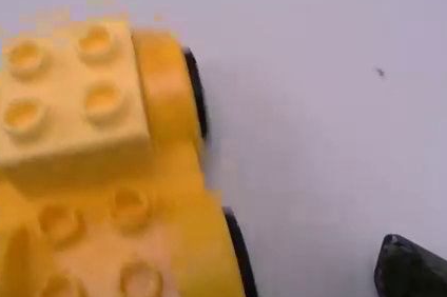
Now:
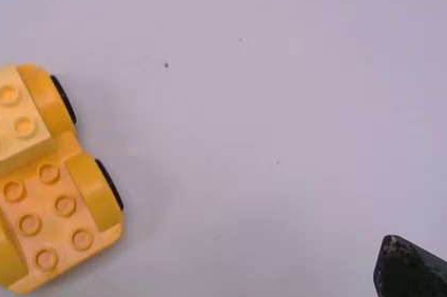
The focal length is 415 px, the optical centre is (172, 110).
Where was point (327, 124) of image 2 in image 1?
out of view
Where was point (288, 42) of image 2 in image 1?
out of view
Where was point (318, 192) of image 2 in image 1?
out of view
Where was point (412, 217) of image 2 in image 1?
out of view
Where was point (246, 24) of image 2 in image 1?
out of view
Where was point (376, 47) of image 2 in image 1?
out of view
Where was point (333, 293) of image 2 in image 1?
out of view
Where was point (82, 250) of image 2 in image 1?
out of view
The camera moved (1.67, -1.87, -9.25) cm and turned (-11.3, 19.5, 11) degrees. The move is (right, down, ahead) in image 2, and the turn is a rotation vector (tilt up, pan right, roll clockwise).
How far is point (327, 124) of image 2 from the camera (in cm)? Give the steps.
Match in image 1: out of view, so can't triangulate
Depth ≈ 23.0 cm
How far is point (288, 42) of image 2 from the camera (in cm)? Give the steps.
Match in image 1: out of view, so can't triangulate
Depth ≈ 24.8 cm
